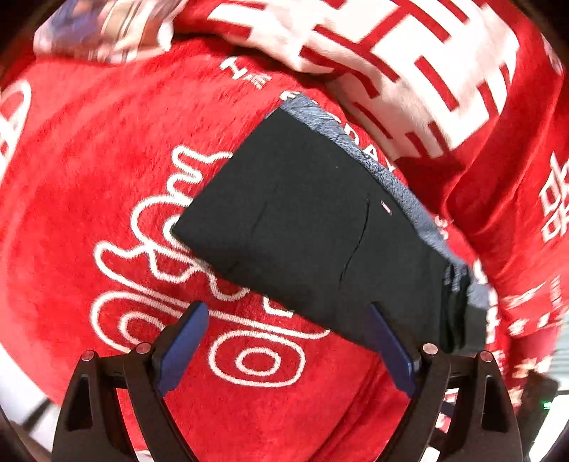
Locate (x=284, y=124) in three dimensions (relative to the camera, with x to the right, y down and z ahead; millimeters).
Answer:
(-1, -98, 167)

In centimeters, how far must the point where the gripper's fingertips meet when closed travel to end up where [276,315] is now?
4.0

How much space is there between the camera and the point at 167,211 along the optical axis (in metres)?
0.136

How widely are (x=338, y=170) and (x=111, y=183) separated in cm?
18.4

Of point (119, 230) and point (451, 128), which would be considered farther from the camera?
point (451, 128)

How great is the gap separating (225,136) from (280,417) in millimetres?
253

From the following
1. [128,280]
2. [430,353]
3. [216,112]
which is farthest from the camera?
[216,112]

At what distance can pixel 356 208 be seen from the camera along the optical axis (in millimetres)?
184

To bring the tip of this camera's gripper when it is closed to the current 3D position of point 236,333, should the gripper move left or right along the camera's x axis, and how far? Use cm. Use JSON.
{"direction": "left", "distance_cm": 3.6}

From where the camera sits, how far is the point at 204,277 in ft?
0.467

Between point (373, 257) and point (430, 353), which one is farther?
point (373, 257)

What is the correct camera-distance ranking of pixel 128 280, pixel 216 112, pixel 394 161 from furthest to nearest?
pixel 394 161 → pixel 216 112 → pixel 128 280

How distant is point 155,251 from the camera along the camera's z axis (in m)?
0.129

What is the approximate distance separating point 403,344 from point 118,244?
6.91 inches

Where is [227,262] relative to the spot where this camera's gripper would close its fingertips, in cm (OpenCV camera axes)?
(-3.9, -2.0, 1.2)

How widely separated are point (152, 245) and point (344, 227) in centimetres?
14.7

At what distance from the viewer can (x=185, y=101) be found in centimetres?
14.6

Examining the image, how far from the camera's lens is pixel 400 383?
0.233ft

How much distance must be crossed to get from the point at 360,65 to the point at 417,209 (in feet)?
0.605

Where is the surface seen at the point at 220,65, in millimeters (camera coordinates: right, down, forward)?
(-66, -177, 161)

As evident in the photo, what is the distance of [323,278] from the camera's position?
167 millimetres

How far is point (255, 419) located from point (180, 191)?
0.199m

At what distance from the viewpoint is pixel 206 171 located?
154 mm

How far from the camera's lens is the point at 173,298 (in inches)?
5.12

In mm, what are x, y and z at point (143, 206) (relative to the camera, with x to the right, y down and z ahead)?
(-100, -23, 128)

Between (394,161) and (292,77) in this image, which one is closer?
(292,77)

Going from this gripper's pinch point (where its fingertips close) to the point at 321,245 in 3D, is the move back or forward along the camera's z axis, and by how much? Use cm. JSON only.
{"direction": "forward", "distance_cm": 3.5}
